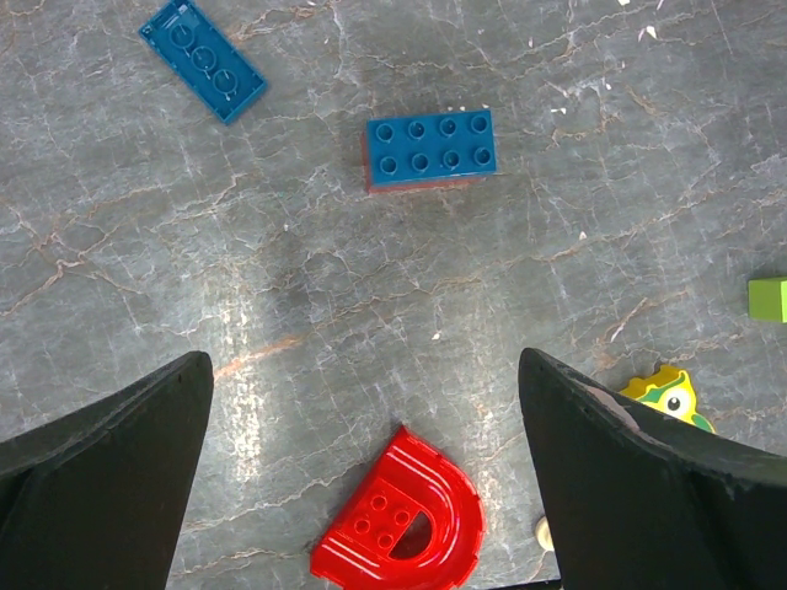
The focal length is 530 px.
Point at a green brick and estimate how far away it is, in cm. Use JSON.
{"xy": [783, 298], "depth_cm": 30.6}
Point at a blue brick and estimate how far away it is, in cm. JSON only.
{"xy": [182, 36], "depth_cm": 27.7}
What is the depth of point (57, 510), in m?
0.074
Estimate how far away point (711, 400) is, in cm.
33.2
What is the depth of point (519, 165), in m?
0.310
